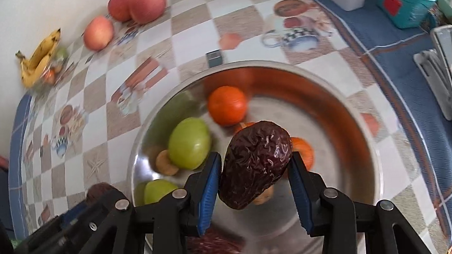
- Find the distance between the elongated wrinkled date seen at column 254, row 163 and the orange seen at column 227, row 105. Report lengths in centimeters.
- approximately 9 centimeters
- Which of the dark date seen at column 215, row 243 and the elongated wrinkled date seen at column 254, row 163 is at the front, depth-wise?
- the elongated wrinkled date
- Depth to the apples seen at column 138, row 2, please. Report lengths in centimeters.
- approximately 26 centimeters
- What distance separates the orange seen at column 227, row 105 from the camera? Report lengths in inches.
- approximately 7 inches
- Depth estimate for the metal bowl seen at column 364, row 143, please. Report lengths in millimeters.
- approximately 145 millimeters
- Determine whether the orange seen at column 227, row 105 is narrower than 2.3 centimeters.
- no
